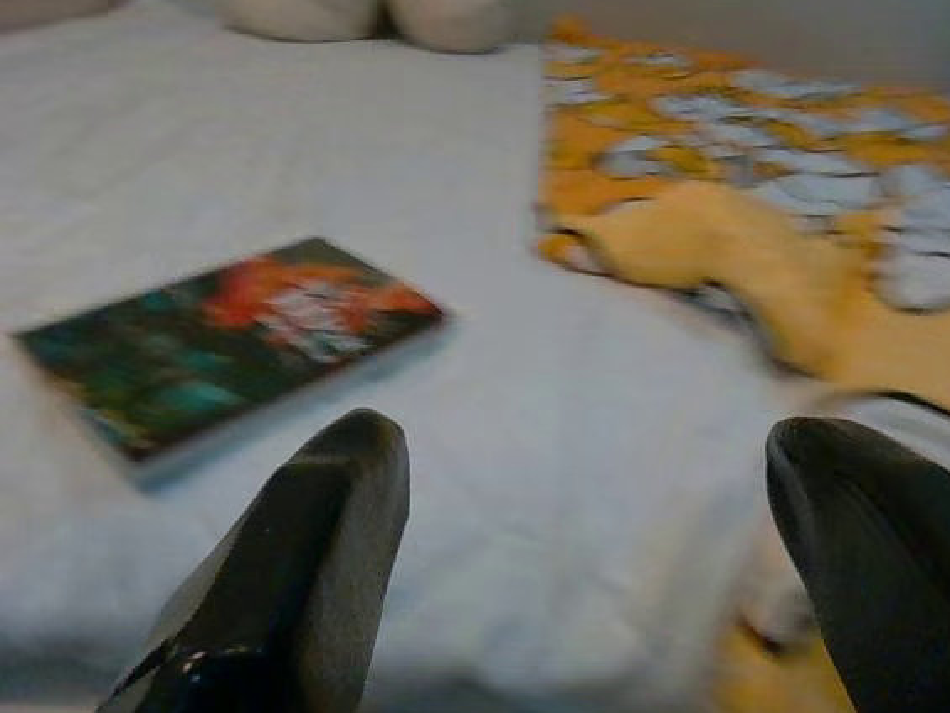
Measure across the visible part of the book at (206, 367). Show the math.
Physical size ≈ 19.9 cm
Opposite edges: (77, 410), (427, 296)
Apparent size = √((427 − 77)² + (410 − 296)²) = 368 px
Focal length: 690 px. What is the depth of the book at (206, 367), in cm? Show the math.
Depth = focal length × physical size / apparent size = 690 × 19.9 / 368 = 37.3 cm
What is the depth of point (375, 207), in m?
0.584
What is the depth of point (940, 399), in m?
0.357
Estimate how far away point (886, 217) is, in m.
0.510
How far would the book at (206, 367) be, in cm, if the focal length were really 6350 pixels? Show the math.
Depth = focal length × physical size / apparent size = 6350 × 19.9 / 368 = 343.4 cm
